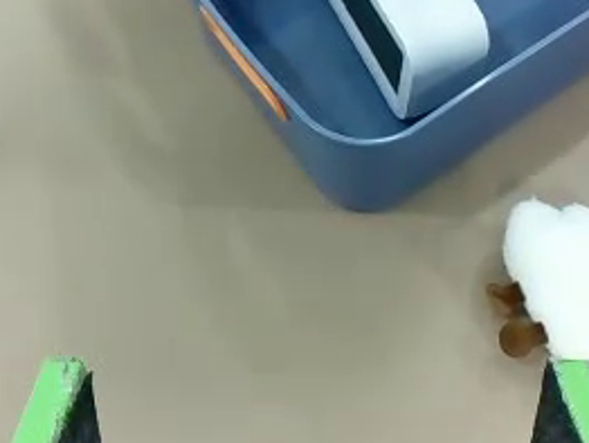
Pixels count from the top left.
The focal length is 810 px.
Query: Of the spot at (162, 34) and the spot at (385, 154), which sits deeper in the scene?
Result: The spot at (162, 34).
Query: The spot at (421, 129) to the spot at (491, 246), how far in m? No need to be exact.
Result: 0.10 m.
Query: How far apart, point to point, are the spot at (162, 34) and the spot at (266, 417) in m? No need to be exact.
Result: 0.25 m.
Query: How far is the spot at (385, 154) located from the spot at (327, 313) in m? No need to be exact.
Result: 0.10 m.
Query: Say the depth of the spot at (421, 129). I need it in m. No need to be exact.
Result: 0.37 m.
